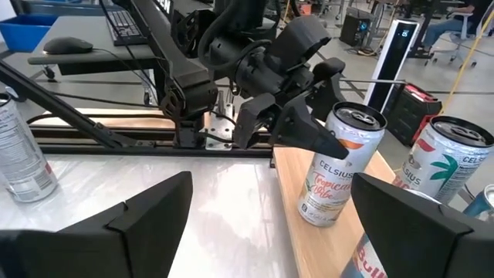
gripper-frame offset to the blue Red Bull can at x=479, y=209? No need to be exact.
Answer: It's 0.19 metres to the right, 0.07 metres down and 0.08 metres forward.
